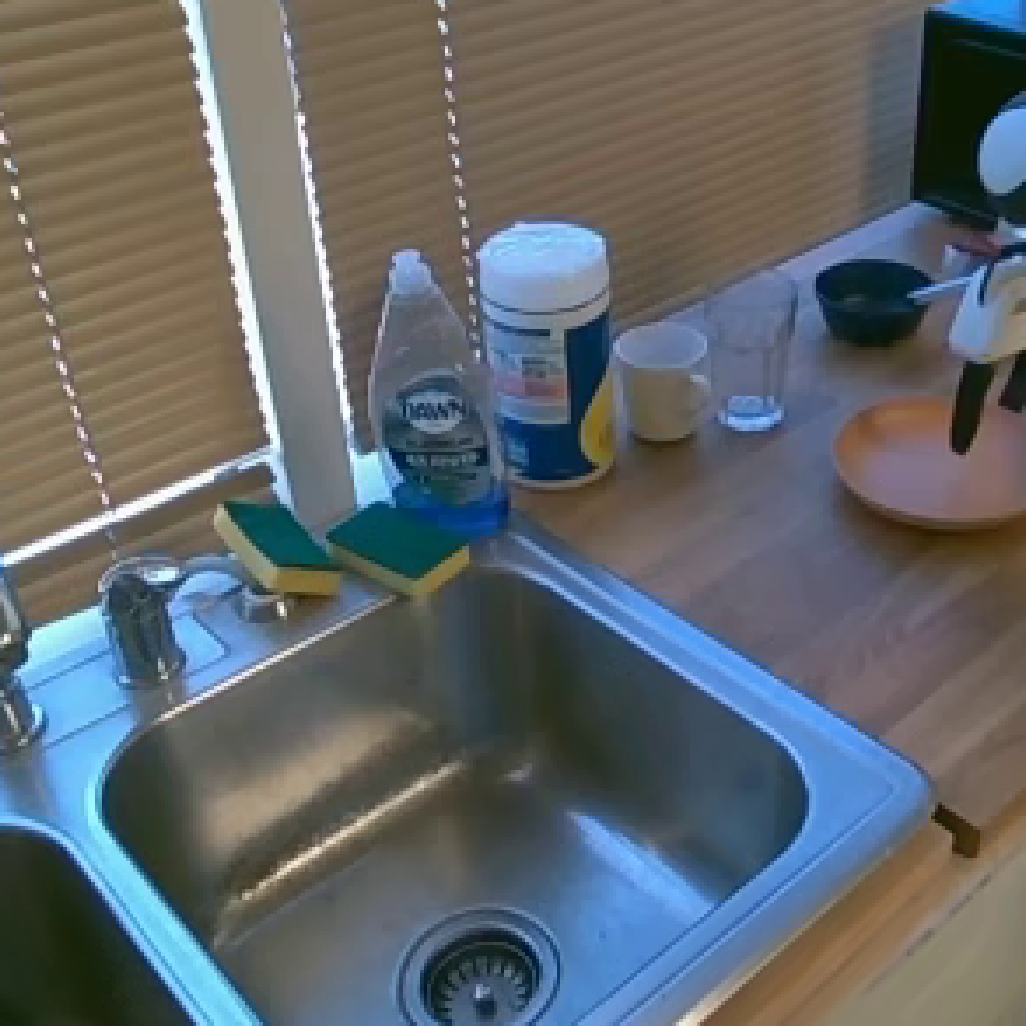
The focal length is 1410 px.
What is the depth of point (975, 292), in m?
1.119
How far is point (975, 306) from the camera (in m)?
1.126
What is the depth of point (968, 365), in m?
1.180
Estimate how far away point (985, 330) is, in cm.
112.3
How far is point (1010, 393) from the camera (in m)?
1.272
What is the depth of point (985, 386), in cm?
118.2
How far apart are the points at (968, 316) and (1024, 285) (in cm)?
5.4
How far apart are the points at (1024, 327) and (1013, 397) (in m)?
0.113
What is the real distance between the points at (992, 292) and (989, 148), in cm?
13.2
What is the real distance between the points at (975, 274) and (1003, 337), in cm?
6.0
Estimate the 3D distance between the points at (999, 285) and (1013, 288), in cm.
1.5
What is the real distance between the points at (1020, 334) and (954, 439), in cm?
10.9
